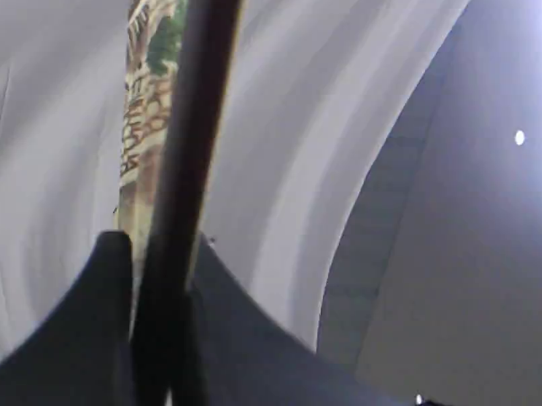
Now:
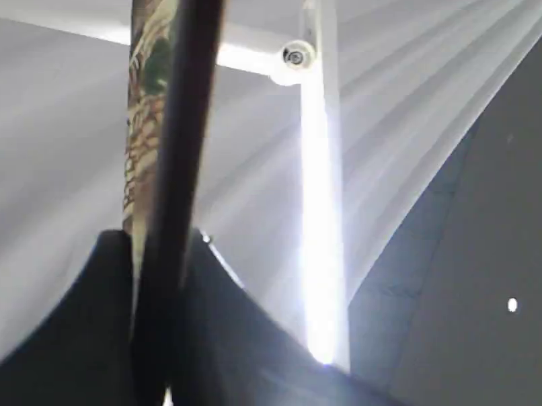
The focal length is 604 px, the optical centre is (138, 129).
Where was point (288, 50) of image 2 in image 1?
out of view
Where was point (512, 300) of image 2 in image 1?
[519, 133]
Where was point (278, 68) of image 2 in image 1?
out of view
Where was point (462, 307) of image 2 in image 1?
[469, 147]
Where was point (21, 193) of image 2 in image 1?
[46, 53]
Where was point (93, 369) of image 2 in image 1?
on the gripper
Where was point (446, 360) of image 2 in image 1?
[454, 199]
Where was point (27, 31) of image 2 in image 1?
out of view
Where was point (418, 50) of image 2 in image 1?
out of view
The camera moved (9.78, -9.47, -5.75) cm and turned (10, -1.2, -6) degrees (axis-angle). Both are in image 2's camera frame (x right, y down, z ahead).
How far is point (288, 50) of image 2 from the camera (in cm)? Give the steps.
Match in image 1: out of view, so can't triangulate
Estimated depth ≈ 33.0 cm
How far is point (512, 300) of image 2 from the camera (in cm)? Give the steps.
Match in image 1: (519, 133)
Lens distortion: small
With the camera's turn undone = (519, 133) rotated by (-10, 1.2, 6) degrees = (538, 283)
Shift in x = 538 − 512 = 26 px
Pixels from centre = 538 − 138 = 400 px
Depth = (focal length × move right − pixels from centre × move ahead) / shift = (604 × 9.78 − 400 × (-5.75)) / 26 = (5907.12 − (-2300)) / 26 = 8207.12 / 26 = 315.7 cm
